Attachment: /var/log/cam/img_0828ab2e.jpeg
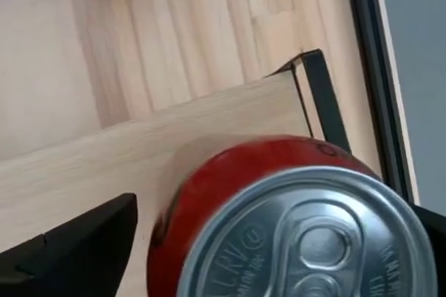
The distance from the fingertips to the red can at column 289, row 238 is 3.8 cm.
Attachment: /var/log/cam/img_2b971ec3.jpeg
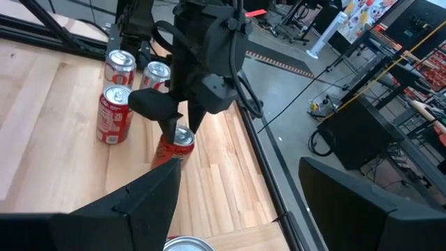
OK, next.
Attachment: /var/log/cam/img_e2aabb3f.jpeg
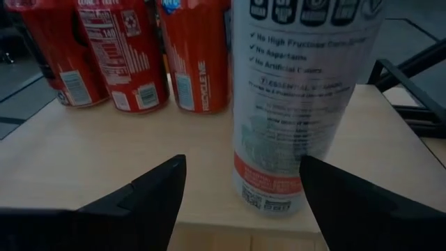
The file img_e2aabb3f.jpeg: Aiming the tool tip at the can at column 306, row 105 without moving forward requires 2.3 cm to the right and 3.3 cm up.
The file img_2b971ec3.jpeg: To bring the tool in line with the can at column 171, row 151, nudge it left.
